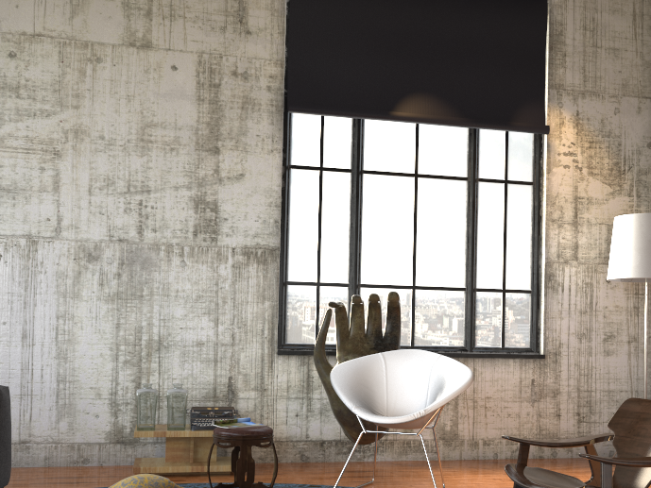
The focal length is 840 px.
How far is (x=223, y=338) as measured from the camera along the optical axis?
720 cm

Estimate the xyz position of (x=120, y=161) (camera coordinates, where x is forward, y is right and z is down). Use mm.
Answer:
(7184, -1704, -678)

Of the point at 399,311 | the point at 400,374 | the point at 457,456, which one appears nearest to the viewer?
the point at 400,374

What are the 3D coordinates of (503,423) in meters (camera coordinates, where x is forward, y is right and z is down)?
(7.59, 1.64, 1.66)

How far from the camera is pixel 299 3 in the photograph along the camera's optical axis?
756cm

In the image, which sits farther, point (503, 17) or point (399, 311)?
point (503, 17)

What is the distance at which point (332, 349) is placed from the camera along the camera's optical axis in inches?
292

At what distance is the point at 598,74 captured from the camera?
8086mm

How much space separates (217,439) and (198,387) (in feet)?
4.67

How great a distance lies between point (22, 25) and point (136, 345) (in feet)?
9.11

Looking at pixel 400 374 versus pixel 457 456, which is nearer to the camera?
pixel 400 374

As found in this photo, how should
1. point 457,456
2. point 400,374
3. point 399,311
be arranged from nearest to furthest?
point 400,374
point 399,311
point 457,456

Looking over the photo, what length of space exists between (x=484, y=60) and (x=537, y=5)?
77 centimetres

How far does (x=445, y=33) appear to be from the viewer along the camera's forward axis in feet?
25.6

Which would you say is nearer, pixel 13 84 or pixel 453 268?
pixel 13 84

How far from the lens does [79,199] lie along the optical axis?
709 cm

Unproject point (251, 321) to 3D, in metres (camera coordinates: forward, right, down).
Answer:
(7.25, -0.63, 0.67)

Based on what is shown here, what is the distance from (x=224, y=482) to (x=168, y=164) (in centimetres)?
272

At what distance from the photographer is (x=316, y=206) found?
7.56 meters

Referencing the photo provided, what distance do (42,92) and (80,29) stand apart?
62cm

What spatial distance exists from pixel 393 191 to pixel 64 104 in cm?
289

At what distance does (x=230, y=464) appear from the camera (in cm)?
655

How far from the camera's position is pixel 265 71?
7482mm
